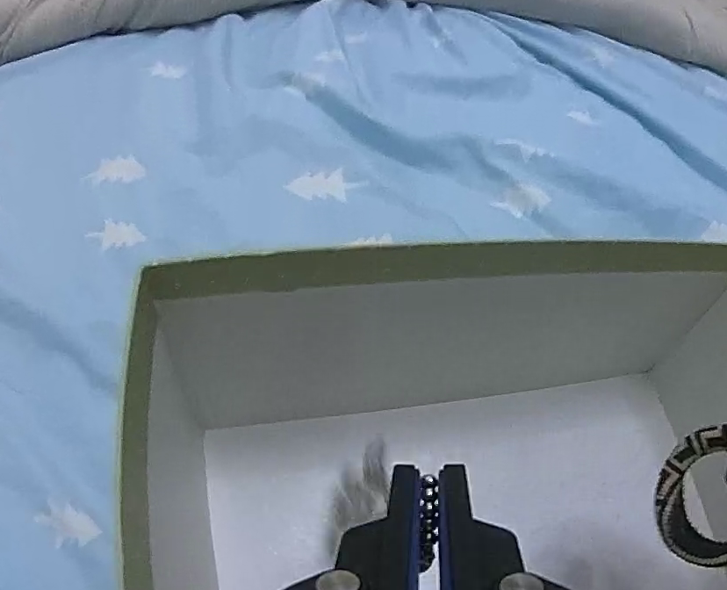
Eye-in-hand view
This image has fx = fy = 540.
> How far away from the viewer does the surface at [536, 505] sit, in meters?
0.217m
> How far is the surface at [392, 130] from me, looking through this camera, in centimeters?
35.2cm
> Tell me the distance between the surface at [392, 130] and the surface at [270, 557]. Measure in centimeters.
27.1cm
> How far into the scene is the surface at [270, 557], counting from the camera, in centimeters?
19.4cm
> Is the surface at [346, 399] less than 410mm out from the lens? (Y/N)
Y
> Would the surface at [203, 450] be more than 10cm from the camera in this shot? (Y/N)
Y
